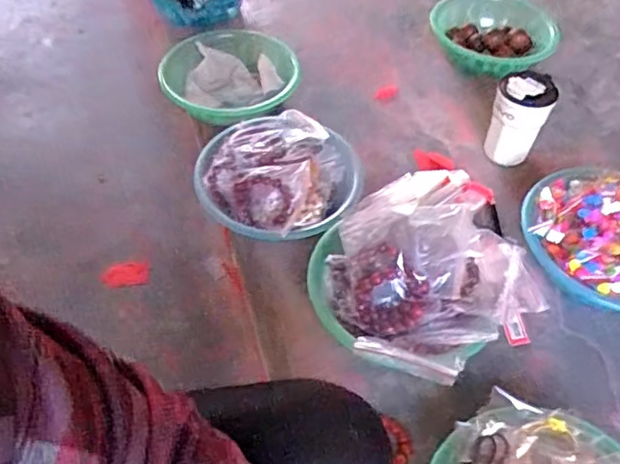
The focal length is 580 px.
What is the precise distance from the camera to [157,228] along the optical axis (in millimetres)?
1140

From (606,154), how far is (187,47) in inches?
30.77

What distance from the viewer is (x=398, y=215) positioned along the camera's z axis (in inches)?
27.17

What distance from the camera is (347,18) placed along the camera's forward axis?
124.3cm

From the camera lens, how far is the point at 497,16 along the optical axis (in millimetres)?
1188

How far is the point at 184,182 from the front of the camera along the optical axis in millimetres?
1144

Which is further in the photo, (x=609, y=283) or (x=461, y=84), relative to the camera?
(x=461, y=84)

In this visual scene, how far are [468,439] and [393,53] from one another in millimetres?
808

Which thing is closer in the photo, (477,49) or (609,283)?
(609,283)

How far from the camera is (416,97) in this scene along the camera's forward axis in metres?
1.073

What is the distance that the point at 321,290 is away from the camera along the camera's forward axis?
0.759 meters

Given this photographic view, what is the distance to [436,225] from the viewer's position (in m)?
0.712

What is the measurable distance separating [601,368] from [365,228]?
35.5 centimetres

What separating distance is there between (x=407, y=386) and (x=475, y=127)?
506 millimetres

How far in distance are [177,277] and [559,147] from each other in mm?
725

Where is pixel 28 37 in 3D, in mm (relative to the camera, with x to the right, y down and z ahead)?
(-746, -518, 1536)

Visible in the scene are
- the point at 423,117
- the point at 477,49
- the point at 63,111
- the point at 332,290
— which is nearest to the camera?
the point at 332,290

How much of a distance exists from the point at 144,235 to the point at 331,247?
0.539 metres

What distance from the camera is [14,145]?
50.36 inches

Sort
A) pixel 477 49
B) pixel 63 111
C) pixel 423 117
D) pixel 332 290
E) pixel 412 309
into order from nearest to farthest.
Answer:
1. pixel 412 309
2. pixel 332 290
3. pixel 423 117
4. pixel 477 49
5. pixel 63 111

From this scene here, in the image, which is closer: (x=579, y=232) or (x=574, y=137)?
(x=579, y=232)

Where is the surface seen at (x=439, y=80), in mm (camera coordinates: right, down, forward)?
(244, -285, 1098)

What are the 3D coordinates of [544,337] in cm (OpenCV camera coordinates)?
(30.9, 13.9, 76.5)
